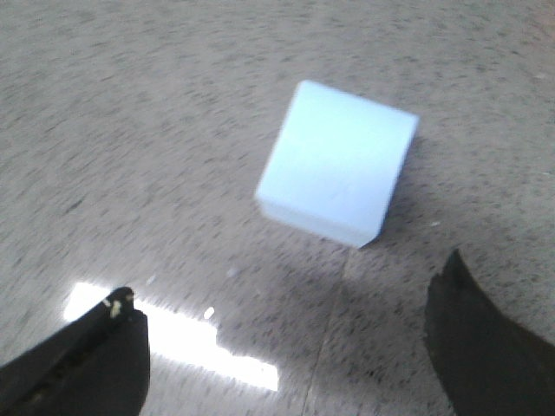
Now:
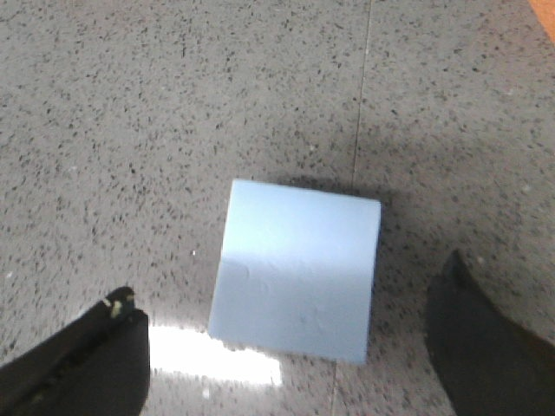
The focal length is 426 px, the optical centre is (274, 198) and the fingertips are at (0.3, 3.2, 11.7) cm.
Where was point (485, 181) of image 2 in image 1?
[503, 143]
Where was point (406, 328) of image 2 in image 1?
[410, 249]
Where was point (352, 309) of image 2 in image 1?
[375, 194]
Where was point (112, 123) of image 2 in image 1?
[198, 41]
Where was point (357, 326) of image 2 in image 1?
[376, 209]
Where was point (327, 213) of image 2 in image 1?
[371, 118]
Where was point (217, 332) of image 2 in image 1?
[266, 189]
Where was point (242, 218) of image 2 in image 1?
[301, 114]
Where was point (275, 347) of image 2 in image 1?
[305, 213]
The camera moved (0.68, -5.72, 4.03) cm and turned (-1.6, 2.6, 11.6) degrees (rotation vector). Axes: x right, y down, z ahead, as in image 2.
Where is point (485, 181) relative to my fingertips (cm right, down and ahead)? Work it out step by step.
In image 1: (503, 143)
Lens distortion: small
Without the rotation = (503, 143) rotated by (1.6, -2.6, -11.6) degrees = (463, 90)
Parallax in y = 90 - 181 = -91 px
Pixels from centre = 90 - 198 = -108 px
Depth = (focal length × move down - pixels from centre × move ahead) / parallax = (426 × (-5.72) - (-108) × 4.03) / (-91) = (-2436.72 - (-435.24)) / (-91) = -2001.48 / (-91) = 22.0 cm
Right of the camera = (x - centre x) × depth / focal length = (485 - 274) × 22.0 / 426 = 10.9 cm
Down from the camera = (y - centre y) × depth / focal length = (181 - 198) × 22.0 / 426 = -0.9 cm
Offset = (right, down, depth) - fingertips = (10.9, -0.9, 22.0) - (0.3, 3.2, 11.7) = (10.6, -4.1, 10.3) cm
If I closed now, would that point be between the fingertips? no
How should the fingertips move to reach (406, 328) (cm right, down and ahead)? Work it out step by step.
In image 1: (410, 249)
Lens distortion: small
Without the rotation = (410, 249) rotated by (1.6, -2.6, -11.6) degrees = (395, 210)
Parallax in y = 210 - 328 = -118 px
Pixels from centre = 210 - 198 = 12 px
Depth = (focal length × move down - pixels from centre × move ahead) / parallax = (426 × (-5.72) - 12 × 4.03) / (-118) = (-2436.72 - 48.36) / (-118) = -2485.08 / (-118) = 21.1 cm
Right of the camera = (x - centre x) × depth / focal length = (406 - 274) × 21.1 / 426 = 6.5 cm
Down from the camera = (y - centre y) × depth / focal length = (328 - 198) × 21.1 / 426 = 6.4 cm
Offset = (right, down, depth) - fingertips = (6.5, 6.4, 21.1) - (0.3, 3.2, 11.7) = (6.2, 3.2, 9.4) cm
If I closed now, would that point be between the fingertips? no
